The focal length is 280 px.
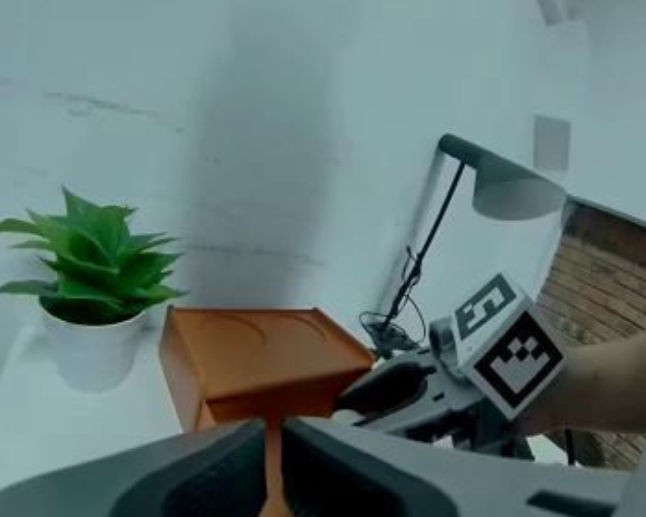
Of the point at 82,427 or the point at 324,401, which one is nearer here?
the point at 82,427

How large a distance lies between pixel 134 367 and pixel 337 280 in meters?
0.401

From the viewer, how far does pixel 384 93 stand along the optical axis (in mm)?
482

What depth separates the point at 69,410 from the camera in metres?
0.177

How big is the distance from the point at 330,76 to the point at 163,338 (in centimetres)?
44.8

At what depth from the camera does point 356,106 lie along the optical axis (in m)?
0.453

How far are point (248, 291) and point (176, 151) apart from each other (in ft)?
0.795

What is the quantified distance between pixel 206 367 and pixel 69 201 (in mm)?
204

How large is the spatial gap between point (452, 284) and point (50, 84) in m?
1.074

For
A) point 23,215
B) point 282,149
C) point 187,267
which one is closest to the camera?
point 23,215

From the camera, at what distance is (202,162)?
0.332 m

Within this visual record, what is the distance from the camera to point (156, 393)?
0.254 meters

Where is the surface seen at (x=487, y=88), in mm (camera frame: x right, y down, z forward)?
(475, -476, 701)

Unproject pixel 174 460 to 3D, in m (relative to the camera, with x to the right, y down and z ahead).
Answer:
(-0.038, 0.055, 0.058)

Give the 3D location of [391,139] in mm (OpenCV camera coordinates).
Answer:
(136, -228, 530)

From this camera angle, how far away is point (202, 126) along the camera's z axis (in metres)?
0.317

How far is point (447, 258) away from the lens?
841mm

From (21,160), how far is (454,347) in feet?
1.564

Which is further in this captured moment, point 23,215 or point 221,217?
point 221,217

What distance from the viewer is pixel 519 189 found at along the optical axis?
39.7cm

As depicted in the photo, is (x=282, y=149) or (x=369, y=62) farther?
(x=369, y=62)

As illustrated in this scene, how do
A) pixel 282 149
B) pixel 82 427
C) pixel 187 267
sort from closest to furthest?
pixel 82 427, pixel 187 267, pixel 282 149

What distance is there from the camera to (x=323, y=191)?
1.543 feet
